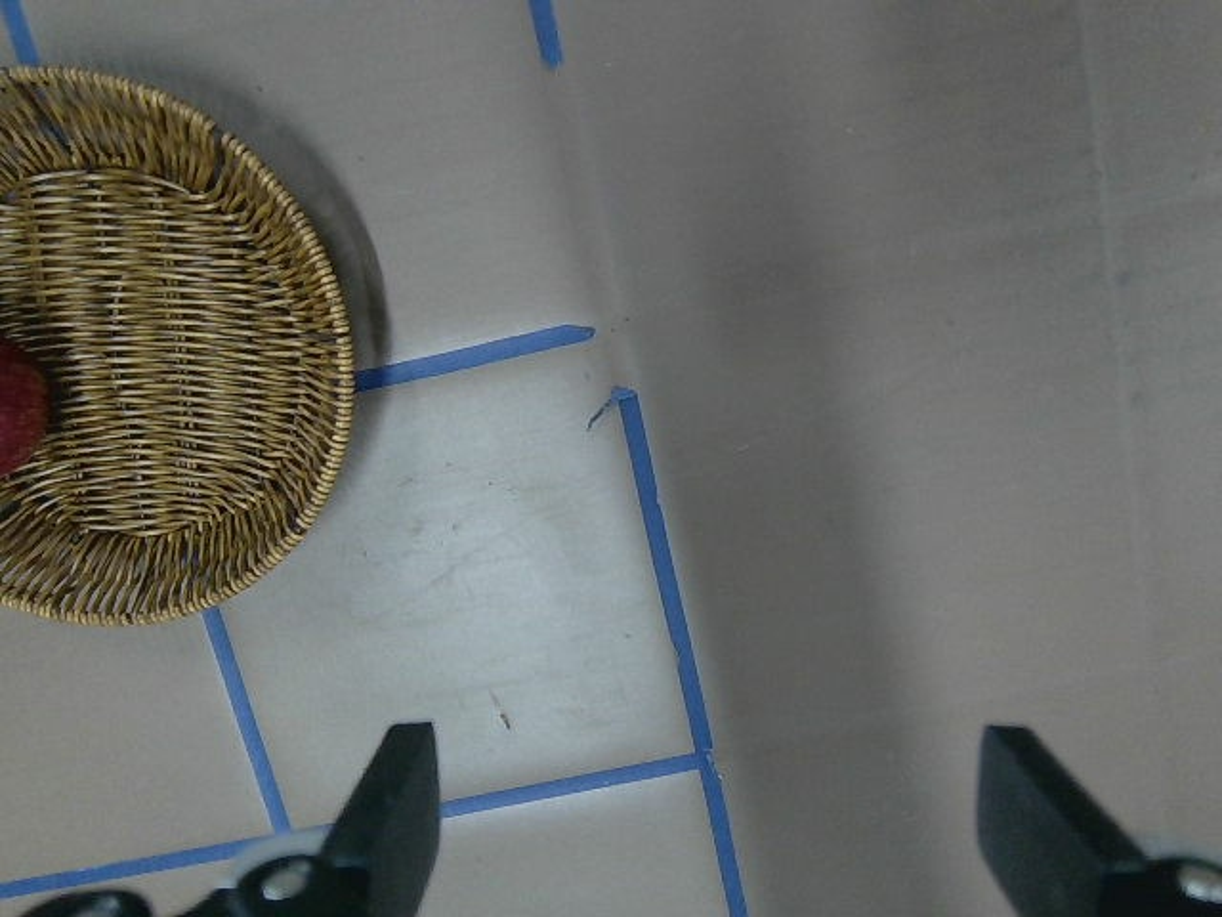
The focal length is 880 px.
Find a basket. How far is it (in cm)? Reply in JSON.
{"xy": [172, 342], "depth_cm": 41.3}
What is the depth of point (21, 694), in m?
0.46
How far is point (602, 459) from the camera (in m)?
0.43
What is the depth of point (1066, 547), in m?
0.44
